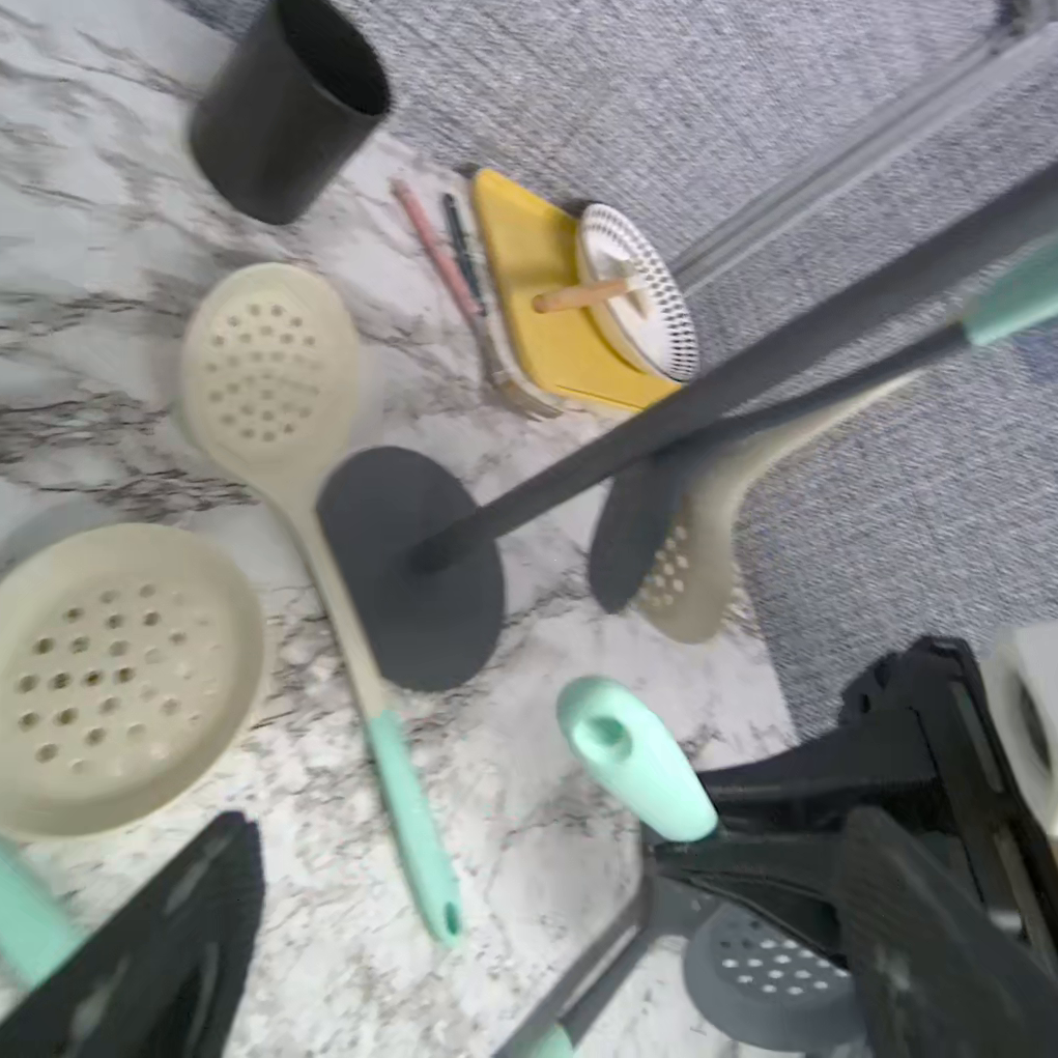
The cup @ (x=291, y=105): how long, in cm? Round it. Approx. 12 centimetres
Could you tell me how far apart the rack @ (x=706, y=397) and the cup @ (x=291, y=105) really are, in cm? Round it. Approx. 26 centimetres
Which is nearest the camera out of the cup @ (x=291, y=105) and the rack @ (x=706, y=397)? The rack
